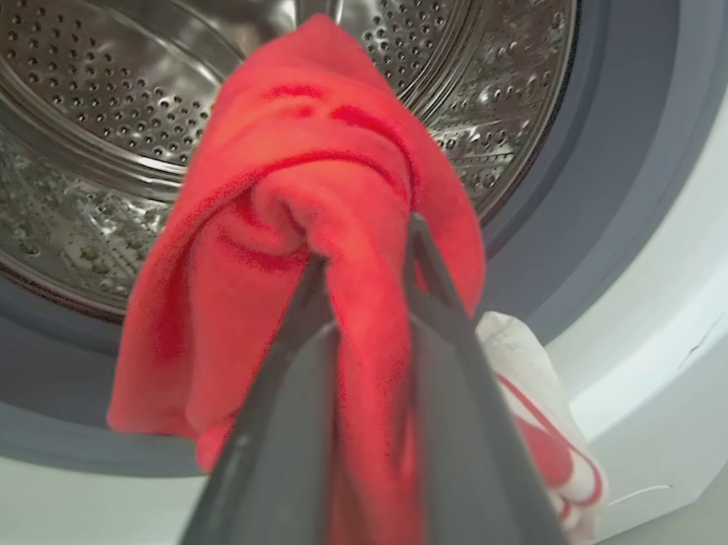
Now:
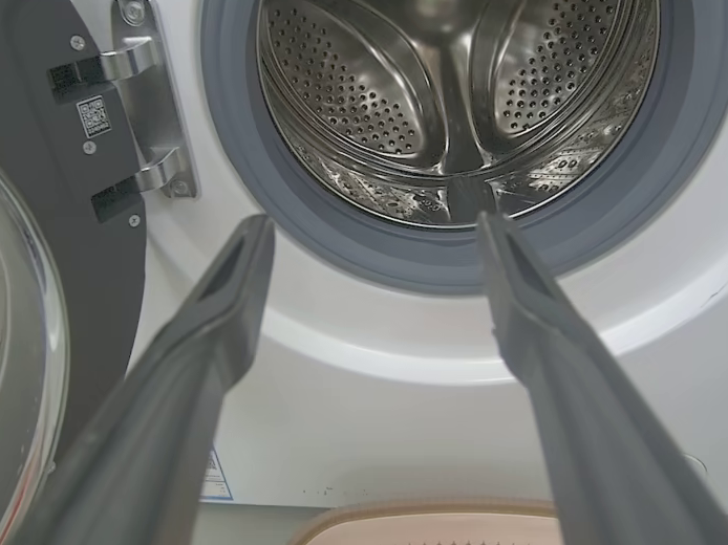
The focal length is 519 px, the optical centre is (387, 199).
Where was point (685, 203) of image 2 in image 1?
[656, 248]
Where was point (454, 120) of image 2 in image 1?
hidden
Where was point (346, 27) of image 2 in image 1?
[109, 14]
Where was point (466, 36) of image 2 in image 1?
[286, 0]
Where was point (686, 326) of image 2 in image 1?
[664, 389]
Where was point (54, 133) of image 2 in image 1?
out of view
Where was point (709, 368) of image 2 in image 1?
[685, 413]
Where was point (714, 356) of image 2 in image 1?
[691, 401]
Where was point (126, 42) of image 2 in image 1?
out of view
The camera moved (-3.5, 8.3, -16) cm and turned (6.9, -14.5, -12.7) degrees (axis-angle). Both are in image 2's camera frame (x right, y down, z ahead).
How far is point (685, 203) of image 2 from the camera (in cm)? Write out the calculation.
In image 1: (656, 248)
Lens distortion: small
Without the rotation = (656, 248) rotated by (-6.9, 14.5, 12.7) degrees = (833, 416)
Disparity in y = 416 - 203 = 213 px
Pixels from centre = 416 - 199 = 217 px
Depth = (focal length * move down - pixels from centre * move ahead) / disparity = (519 * 8.3 - 217 * (-16)) / 213 = (4307.7 - (-3472)) / 213 = 7779.7 / 213 = 36.5 cm
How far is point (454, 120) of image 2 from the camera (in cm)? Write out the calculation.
In image 1: hidden, so can't triangulate
Depth: about 74.9 cm
